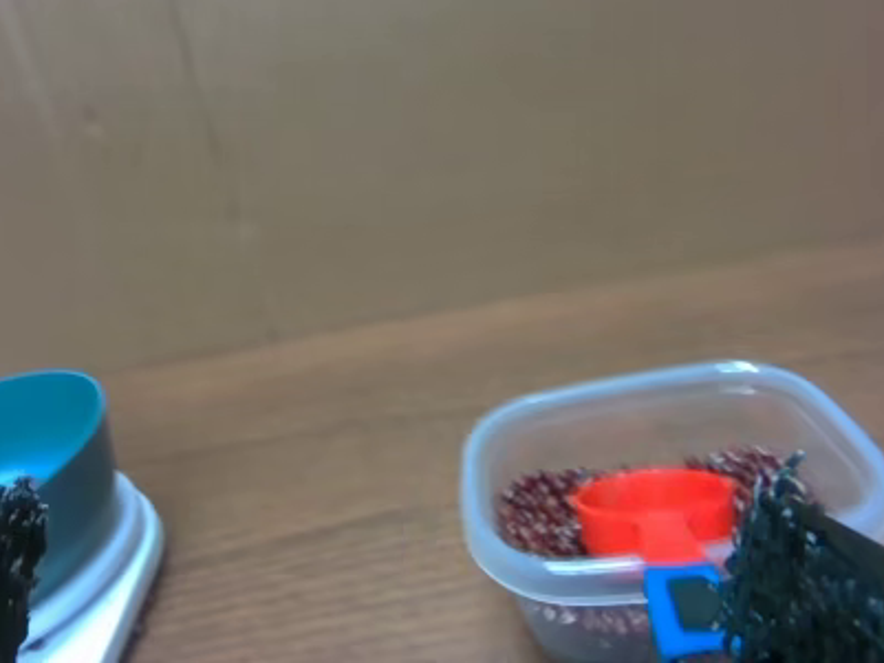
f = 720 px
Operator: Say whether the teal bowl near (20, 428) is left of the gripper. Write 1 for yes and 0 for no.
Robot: 1
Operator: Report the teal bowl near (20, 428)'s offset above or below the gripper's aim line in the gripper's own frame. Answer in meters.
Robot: In gripper coordinates, the vertical correction needed to align with the teal bowl near (20, 428) is 0.204 m down.
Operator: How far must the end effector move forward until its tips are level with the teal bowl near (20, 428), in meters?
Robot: The along-axis distance from the fingertips to the teal bowl near (20, 428) works out to 0.283 m.
